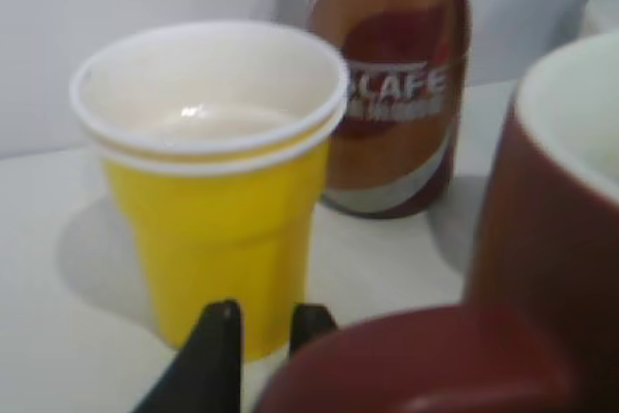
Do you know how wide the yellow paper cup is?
around 5.7 centimetres
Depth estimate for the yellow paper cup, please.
around 15.6 centimetres
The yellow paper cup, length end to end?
around 9.3 centimetres
